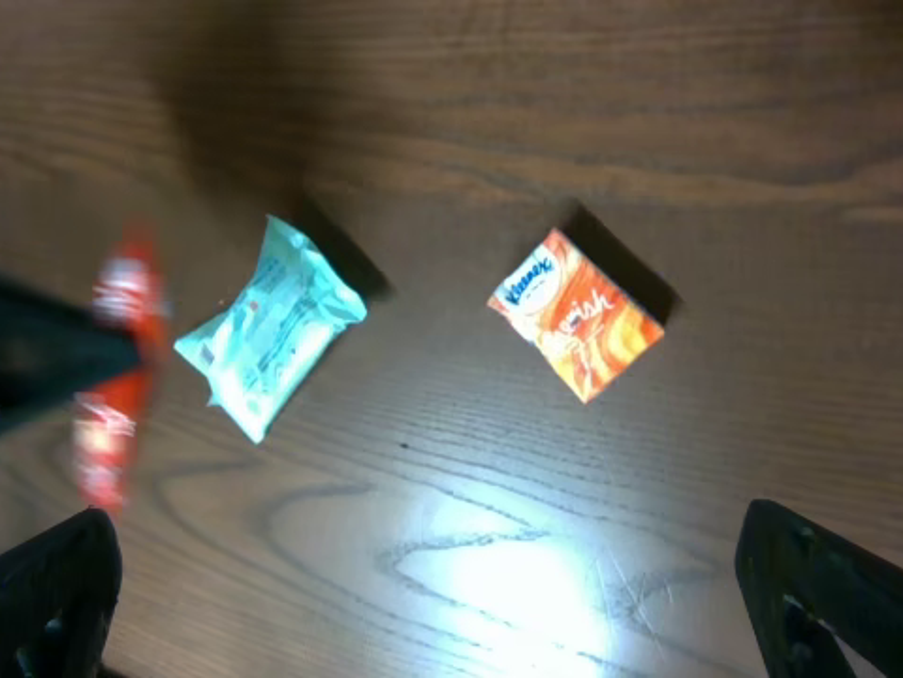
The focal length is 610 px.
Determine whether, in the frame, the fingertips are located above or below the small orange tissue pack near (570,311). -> Below.
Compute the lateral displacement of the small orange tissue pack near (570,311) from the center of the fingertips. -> Right by 72 mm.
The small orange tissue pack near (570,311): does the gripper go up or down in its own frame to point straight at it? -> Down.
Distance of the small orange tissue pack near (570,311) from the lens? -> Around 294 mm.
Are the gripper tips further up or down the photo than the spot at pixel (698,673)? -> Up.
